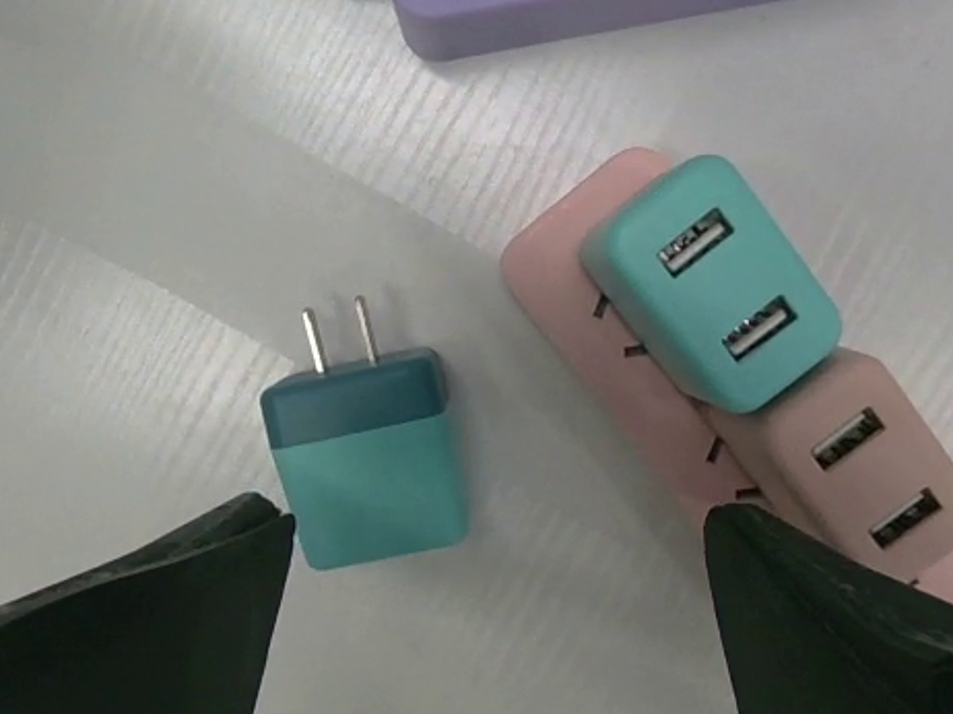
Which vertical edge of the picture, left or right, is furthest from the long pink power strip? Left
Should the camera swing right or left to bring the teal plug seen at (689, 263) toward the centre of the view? Right
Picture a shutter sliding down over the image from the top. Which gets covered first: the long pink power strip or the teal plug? The teal plug
